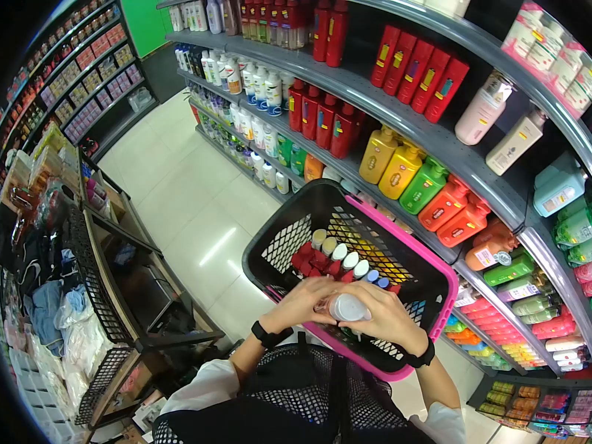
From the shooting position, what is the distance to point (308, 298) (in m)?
0.426

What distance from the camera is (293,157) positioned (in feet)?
3.557

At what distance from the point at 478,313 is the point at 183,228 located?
225.1 centimetres

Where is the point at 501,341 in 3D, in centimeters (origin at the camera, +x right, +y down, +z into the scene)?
(103.7, 62.5, 67.7)

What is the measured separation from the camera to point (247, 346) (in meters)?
0.379

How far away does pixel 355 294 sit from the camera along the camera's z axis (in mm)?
317

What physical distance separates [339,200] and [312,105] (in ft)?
1.129

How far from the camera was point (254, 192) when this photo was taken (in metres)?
2.179

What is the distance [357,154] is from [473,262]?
601 mm

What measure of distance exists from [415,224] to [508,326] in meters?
0.720

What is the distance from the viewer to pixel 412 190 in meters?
0.636

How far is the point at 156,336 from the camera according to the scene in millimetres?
1084

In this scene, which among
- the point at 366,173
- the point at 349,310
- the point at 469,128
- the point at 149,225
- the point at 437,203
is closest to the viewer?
the point at 349,310

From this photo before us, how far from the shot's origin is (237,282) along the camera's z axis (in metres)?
1.490

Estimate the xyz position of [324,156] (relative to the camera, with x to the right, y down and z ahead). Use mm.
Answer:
(108, -259, 868)

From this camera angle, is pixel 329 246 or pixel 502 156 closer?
pixel 502 156

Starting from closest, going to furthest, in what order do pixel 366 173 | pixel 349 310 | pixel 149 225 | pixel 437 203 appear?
pixel 349 310 → pixel 437 203 → pixel 366 173 → pixel 149 225

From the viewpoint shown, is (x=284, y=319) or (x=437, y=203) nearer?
(x=284, y=319)

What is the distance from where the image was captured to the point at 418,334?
289 mm

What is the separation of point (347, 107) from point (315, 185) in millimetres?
282

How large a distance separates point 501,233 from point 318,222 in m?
0.651

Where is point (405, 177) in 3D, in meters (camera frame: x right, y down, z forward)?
(0.328, -0.140, 0.624)

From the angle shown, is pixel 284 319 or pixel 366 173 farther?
pixel 366 173
